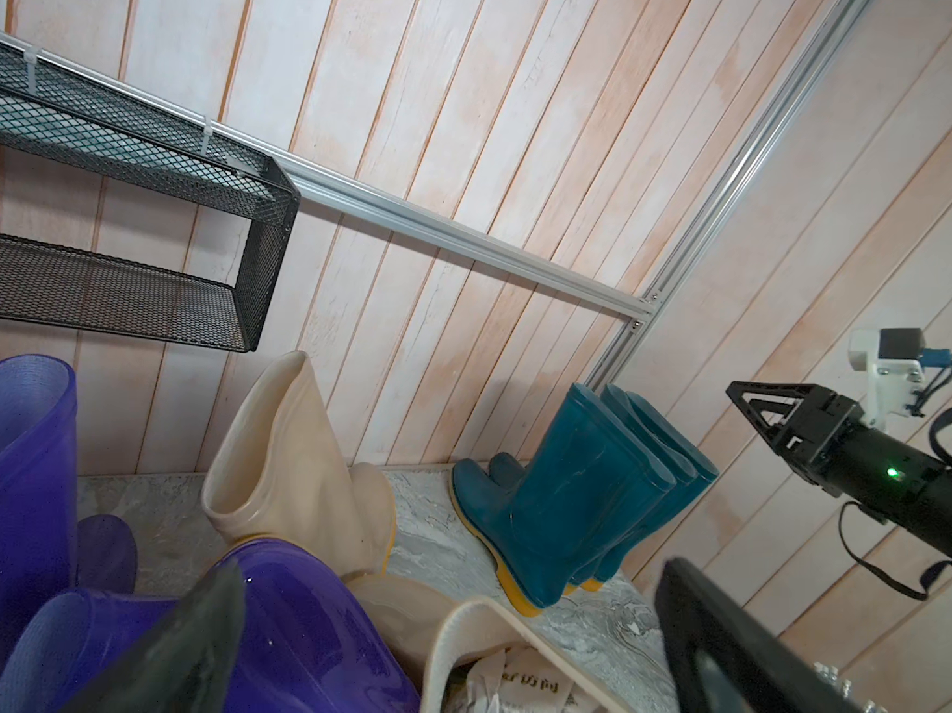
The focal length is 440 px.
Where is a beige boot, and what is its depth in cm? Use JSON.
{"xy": [281, 489], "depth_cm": 30.3}
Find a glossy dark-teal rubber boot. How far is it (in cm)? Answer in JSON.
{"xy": [593, 484], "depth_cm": 53.7}
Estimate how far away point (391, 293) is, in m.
0.584
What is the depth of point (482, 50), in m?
0.483
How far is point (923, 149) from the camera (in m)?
0.604
